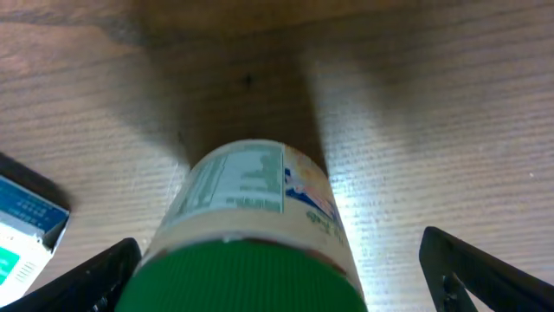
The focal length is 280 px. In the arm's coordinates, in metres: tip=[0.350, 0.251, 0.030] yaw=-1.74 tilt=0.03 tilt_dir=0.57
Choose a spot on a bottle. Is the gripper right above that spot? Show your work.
Bottle: pixel (252, 217)
Where the gripper would land: (276, 195)
Error right in the picture ≈ -0.006 m
Error up in the picture ≈ 0.027 m, ignoring height (the point only appears below the landing spot because of the viewpoint)
Picture right, in the arm's axes = (cos(yaw), sin(yaw)) = (cos(-1.74), sin(-1.74)) = (-0.168, -0.986)
Picture up, in the arm's axes = (-sin(yaw), cos(yaw)) = (0.986, -0.168)
Move = error right · picture right + error up · picture up = -0.006 · (-0.168, -0.986) + 0.027 · (0.986, -0.168) = (0.028, 0.001) m
Target = tip + move = (0.350, 0.251) + (0.028, 0.001) = (0.378, 0.252) m
Length of the move = √(0.028² + 0.001²) = 0.028 m
Lined up (within 0.02 m)? 0.028 ≥ 0.02, so no
